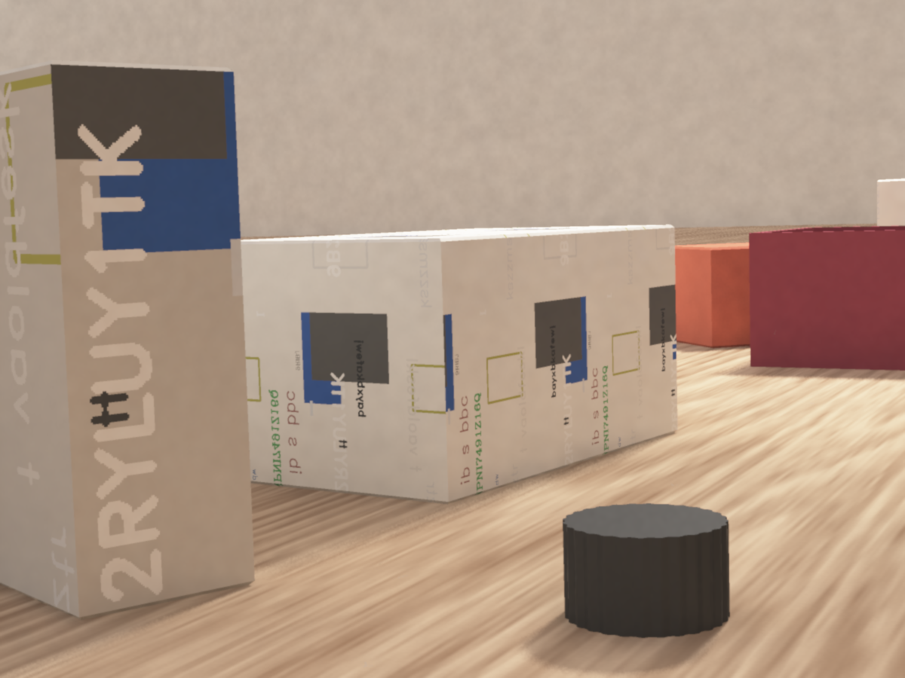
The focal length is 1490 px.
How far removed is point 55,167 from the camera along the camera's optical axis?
25.3 centimetres

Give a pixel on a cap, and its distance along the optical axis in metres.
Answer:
(646,569), 0.239 metres

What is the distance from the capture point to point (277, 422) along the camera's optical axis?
0.381 meters

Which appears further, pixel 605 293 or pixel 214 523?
pixel 605 293

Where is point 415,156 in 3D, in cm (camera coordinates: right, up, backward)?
(-11.3, 55.2, -448.7)

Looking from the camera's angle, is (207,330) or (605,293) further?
(605,293)

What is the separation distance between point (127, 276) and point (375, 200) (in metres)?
4.321

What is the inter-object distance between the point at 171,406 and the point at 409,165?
4.264m

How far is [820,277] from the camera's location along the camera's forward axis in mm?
610

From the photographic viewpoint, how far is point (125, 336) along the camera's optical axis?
26.2 centimetres

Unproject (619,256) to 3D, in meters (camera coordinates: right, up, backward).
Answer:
(0.047, 0.023, -0.420)

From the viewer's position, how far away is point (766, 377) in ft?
1.927

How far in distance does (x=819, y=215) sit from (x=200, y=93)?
3.856 m

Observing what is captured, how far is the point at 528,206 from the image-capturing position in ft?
14.240

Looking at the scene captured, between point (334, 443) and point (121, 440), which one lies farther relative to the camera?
point (334, 443)

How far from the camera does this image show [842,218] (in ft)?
12.955

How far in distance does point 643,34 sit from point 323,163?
1.099m

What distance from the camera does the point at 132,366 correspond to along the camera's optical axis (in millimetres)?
264
